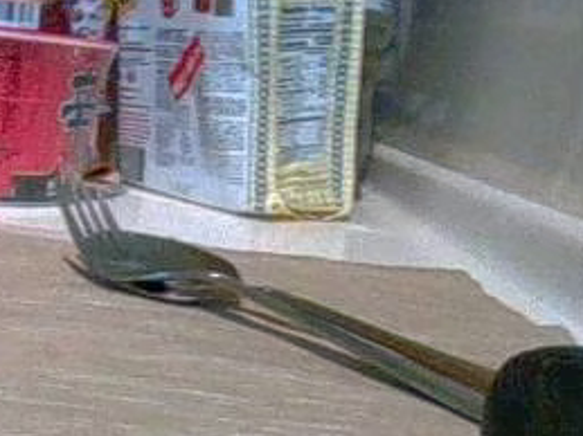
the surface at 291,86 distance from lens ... 51 cm.
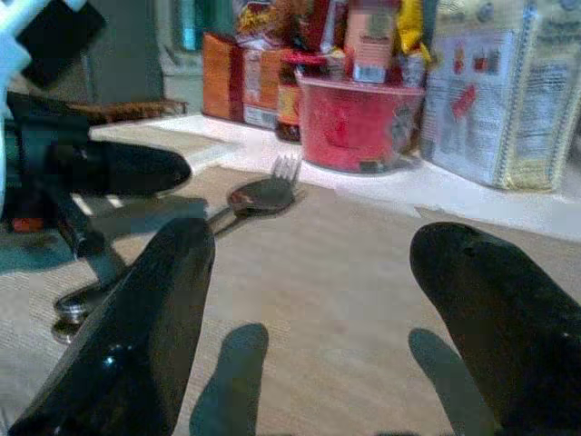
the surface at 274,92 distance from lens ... 52 cm.
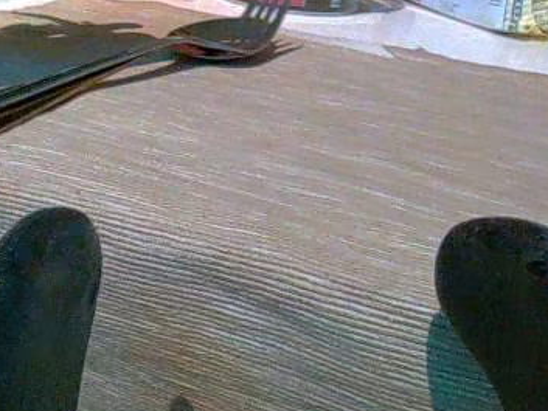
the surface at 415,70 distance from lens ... 29 cm.
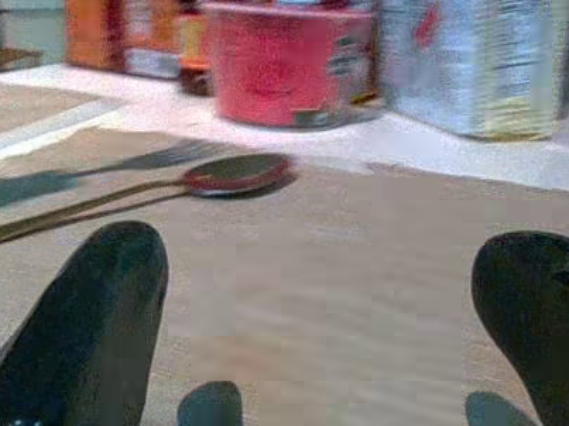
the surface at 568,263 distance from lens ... 8 cm.
